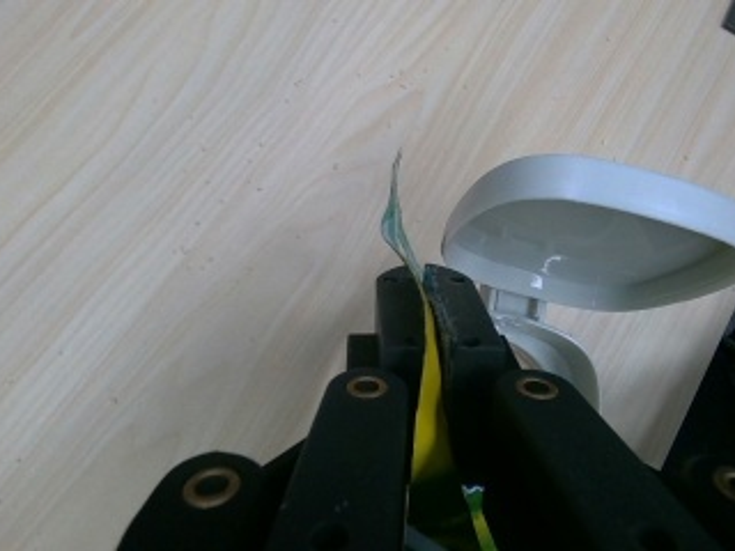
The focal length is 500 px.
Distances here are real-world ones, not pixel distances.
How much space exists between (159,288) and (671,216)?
24.3 cm

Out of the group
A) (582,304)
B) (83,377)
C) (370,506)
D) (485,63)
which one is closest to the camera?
(370,506)

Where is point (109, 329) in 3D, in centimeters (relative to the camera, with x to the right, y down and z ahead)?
(-13.6, 2.8, 26.4)

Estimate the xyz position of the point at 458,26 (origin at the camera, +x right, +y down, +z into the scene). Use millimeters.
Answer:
(59, -161, 319)

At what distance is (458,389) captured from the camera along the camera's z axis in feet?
0.267

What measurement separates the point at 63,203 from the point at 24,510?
15.8cm

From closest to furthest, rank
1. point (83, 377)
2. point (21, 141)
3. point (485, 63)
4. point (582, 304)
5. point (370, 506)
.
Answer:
point (370, 506), point (582, 304), point (83, 377), point (21, 141), point (485, 63)

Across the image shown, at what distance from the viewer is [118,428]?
0.838ft

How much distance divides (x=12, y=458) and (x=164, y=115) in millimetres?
196

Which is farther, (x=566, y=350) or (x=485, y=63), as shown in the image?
(x=485, y=63)

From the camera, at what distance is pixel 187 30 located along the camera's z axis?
0.301 metres

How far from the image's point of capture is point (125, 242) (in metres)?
0.274

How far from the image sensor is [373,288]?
11.09 inches

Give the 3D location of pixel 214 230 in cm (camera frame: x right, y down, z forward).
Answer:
(-8.5, -2.5, 27.9)

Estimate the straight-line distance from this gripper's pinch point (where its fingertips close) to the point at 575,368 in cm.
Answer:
9.9

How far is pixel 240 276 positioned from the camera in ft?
0.905

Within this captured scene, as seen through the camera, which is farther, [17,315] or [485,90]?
[485,90]

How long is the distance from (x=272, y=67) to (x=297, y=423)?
0.683 feet

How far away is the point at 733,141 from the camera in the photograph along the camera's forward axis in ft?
1.057

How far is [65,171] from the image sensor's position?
27.8cm

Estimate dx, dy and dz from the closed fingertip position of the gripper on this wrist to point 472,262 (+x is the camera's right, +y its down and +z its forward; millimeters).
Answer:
(25, -12, 61)

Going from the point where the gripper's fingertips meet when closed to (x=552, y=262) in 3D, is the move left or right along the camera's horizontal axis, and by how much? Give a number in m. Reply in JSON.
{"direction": "right", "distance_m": 0.050}

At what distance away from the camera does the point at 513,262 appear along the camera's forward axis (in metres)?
0.173

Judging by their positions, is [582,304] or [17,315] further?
[17,315]

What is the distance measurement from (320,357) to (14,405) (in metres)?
0.155

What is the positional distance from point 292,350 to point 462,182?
0.459ft

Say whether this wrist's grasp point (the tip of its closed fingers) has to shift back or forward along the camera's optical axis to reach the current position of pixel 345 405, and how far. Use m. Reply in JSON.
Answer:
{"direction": "back", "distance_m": 0.045}
